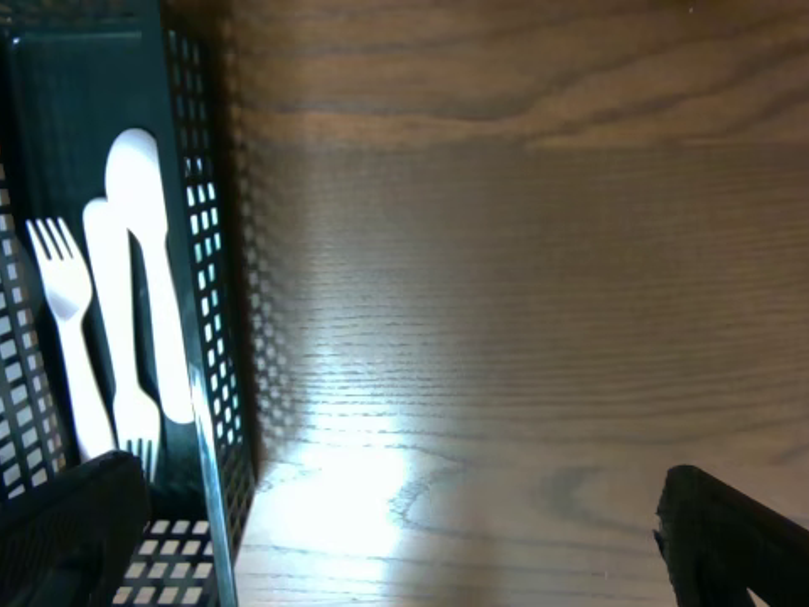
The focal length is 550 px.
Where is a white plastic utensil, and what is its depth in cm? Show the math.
Position in the image: (135, 182)
Edges: (126, 131), (167, 417)
Size in the image = sqrt((167 - 126)^2 + (417 - 131)^2) = 289 px
Real size ≈ 15.3 cm
Distance from the camera = focal length * real size / size in the image = 550 * 15.3 / 289 = 29.1 cm
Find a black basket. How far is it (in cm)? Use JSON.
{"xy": [10, 83], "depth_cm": 26.6}
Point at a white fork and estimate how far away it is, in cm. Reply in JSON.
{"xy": [63, 270], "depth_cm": 28.6}
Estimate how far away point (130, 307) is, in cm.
29.1
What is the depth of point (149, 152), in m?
0.27
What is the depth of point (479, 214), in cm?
28.3
